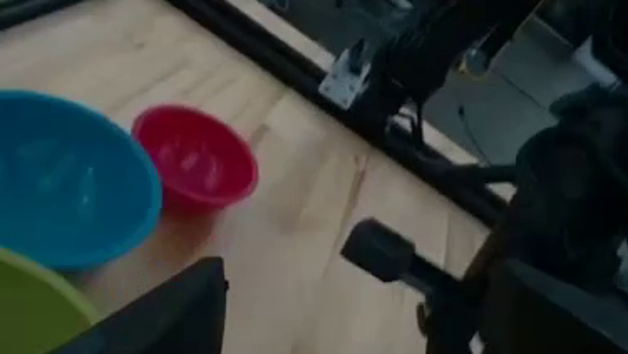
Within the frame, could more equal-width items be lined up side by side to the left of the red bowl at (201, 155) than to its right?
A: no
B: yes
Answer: A
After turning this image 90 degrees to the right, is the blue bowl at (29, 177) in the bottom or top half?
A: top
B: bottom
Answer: A
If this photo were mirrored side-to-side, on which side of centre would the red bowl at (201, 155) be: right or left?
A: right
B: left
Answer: A
